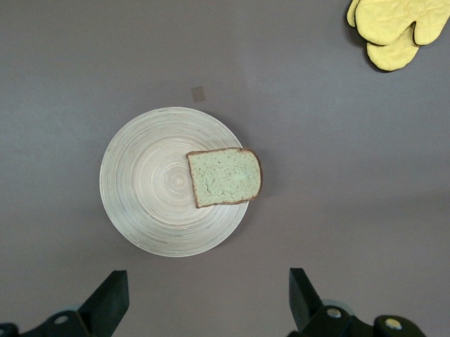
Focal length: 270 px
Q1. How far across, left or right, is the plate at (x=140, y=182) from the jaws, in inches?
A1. 6.7 inches left

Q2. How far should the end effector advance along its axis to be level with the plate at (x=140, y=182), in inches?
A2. 16.0 inches

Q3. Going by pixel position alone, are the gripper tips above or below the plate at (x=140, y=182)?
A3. below

